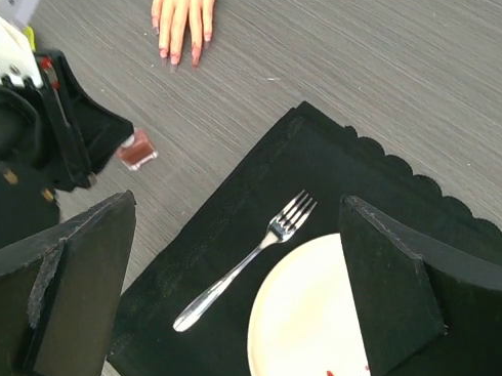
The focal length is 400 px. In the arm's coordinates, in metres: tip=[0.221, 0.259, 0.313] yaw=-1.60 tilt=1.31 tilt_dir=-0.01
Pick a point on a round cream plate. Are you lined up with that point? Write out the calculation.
Round cream plate: pixel (305, 346)
Spot straight below the gripper: (261, 293)
Offset right in the picture ~ 0.041 m
Offset up in the picture ~ -0.049 m
Picture right, in the arm's axes = (cos(yaw), sin(yaw)) = (cos(-1.60), sin(-1.60)) = (-0.029, -1.000)
Picture up, in the arm's axes = (-sin(yaw), cos(yaw)) = (1.000, -0.029)
Move = offset right * picture right + offset up * picture up = 0.041 * (-0.029, -1.000) + (-0.049) * (1.000, -0.029) = (-0.050, -0.040) m
Target = tip + move = (0.221, 0.259) + (-0.050, -0.040) = (0.171, 0.219) m
Distance to move = sqrt((-0.050)**2 + (-0.040)**2) = 0.064 m
Lined up (within 0.02 m)? 0.064 >= 0.02, so no
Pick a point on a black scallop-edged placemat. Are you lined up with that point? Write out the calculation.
Black scallop-edged placemat: pixel (198, 365)
Spot straight below the gripper: (261, 293)
Offset right in the picture ~ -0.063 m
Offset up in the picture ~ -0.066 m
Picture right, in the arm's axes = (cos(yaw), sin(yaw)) = (cos(-1.60), sin(-1.60)) = (-0.029, -1.000)
Picture up, in the arm's axes = (-sin(yaw), cos(yaw)) = (1.000, -0.029)
Move = offset right * picture right + offset up * picture up = -0.063 * (-0.029, -1.000) + (-0.066) * (1.000, -0.029) = (-0.064, 0.065) m
Target = tip + move = (0.221, 0.259) + (-0.064, 0.065) = (0.157, 0.324) m
Distance to move = sqrt((-0.064)**2 + 0.065**2) = 0.091 m
Lined up (within 0.02 m)? 0.091 >= 0.02, so no
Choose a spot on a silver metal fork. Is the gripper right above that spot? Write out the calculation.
Silver metal fork: pixel (294, 214)
Spot straight below the gripper: (261, 293)
Offset right in the picture ~ 0.037 m
Offset up in the picture ~ 0.083 m
Picture right, in the arm's axes = (cos(yaw), sin(yaw)) = (cos(-1.60), sin(-1.60)) = (-0.029, -1.000)
Picture up, in the arm's axes = (-sin(yaw), cos(yaw)) = (1.000, -0.029)
Move = offset right * picture right + offset up * picture up = 0.037 * (-0.029, -1.000) + 0.083 * (1.000, -0.029) = (0.082, -0.039) m
Target = tip + move = (0.221, 0.259) + (0.082, -0.039) = (0.303, 0.220) m
Distance to move = sqrt(0.082**2 + (-0.039)**2) = 0.091 m
Lined up (within 0.02 m)? 0.091 >= 0.02, so no
